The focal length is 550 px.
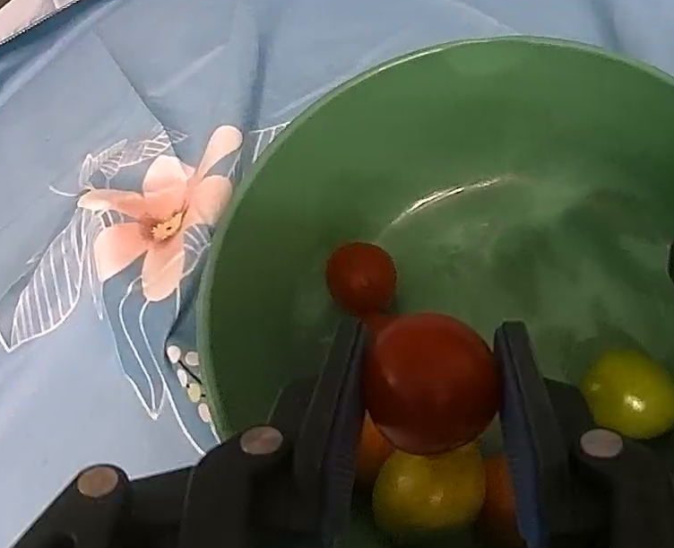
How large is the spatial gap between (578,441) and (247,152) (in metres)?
0.242

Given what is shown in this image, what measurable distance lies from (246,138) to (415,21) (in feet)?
0.475

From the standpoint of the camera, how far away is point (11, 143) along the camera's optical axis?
1.263ft

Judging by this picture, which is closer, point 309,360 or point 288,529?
point 288,529

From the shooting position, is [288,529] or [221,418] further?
[221,418]

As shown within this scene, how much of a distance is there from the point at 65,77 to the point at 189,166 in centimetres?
20.1

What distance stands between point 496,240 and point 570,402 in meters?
0.160

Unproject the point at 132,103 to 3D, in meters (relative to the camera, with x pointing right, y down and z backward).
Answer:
(-0.145, -0.111, -0.347)

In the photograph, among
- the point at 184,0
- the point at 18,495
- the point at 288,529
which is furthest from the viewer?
the point at 184,0

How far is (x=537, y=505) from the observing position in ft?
0.227

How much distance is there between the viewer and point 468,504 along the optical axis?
154mm

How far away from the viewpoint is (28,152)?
0.369 meters

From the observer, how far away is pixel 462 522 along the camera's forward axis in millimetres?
156

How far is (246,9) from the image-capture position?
0.335m

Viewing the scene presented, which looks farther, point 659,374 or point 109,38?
point 109,38

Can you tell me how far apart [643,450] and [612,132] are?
0.575ft

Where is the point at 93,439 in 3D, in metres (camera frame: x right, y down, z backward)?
(-0.126, 0.086, -0.253)

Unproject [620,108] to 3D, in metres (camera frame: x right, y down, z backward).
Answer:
(0.114, -0.066, -0.192)

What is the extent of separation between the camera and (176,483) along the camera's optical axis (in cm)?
7.9

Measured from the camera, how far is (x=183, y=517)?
0.067 metres

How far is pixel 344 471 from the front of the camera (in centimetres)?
8.8

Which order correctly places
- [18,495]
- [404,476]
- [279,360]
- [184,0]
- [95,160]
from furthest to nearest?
[184,0], [95,160], [18,495], [279,360], [404,476]

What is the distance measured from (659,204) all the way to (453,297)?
0.328 ft
